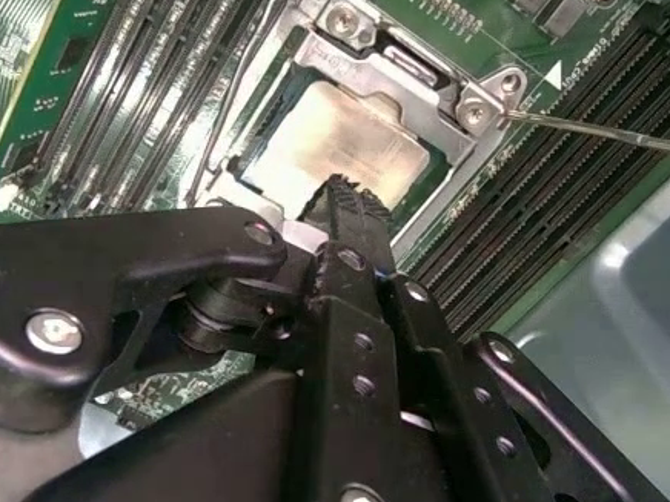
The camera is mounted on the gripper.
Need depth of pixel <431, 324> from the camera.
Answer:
11.6 cm
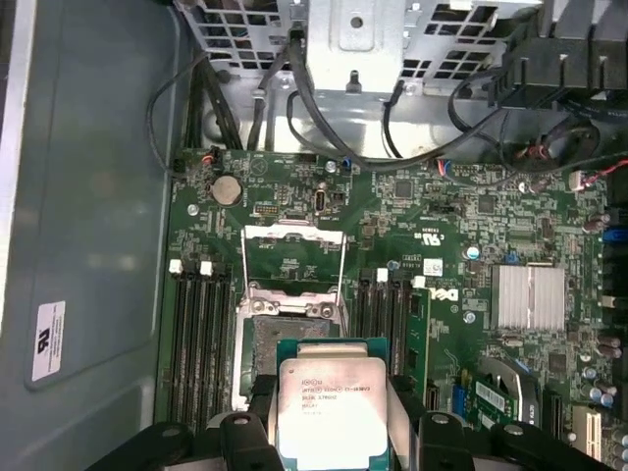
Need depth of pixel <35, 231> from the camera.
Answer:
14.3 cm
